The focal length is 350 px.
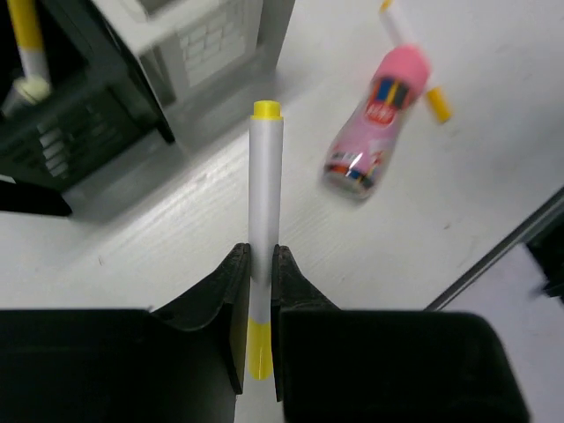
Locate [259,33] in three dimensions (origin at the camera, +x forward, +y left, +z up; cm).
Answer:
(24.3, 1.1, 12.8)

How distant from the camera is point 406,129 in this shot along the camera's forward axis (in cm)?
31.4

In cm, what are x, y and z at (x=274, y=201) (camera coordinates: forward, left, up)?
(14.9, 0.0, 0.6)

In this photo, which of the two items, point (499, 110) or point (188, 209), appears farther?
point (499, 110)

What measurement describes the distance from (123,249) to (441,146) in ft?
0.96

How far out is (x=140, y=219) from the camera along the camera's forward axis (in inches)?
11.02

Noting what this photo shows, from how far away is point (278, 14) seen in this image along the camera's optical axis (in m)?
0.23

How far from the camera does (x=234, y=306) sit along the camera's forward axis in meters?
0.08

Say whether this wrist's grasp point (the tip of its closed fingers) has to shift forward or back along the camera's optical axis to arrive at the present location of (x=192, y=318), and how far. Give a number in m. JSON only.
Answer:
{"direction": "back", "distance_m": 0.076}

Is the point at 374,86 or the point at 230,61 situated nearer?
the point at 230,61

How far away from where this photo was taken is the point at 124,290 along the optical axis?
0.903ft

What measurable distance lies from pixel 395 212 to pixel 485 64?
17.2 cm

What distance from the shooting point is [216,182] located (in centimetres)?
29.0

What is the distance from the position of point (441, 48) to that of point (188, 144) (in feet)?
0.83

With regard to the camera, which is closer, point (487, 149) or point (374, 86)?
point (374, 86)

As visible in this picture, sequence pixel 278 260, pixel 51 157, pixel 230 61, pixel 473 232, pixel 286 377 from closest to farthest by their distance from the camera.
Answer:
pixel 286 377
pixel 278 260
pixel 51 157
pixel 230 61
pixel 473 232

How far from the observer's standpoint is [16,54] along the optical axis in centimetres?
21.7

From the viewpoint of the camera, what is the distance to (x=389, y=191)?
1.012ft

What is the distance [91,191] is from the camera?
276 millimetres

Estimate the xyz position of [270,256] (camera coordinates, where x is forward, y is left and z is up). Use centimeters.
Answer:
(15.1, 0.2, -1.8)

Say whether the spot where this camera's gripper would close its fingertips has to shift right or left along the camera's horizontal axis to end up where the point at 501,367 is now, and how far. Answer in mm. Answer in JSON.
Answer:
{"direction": "right", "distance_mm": 26}

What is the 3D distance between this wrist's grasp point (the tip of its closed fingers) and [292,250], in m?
0.15

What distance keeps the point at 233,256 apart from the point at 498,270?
0.29 meters

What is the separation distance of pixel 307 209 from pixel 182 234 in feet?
0.35

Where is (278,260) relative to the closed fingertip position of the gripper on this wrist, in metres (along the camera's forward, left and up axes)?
(-0.028, -0.006, 0.001)

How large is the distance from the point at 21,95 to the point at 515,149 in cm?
38.6

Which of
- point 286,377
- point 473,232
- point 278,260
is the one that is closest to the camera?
point 286,377
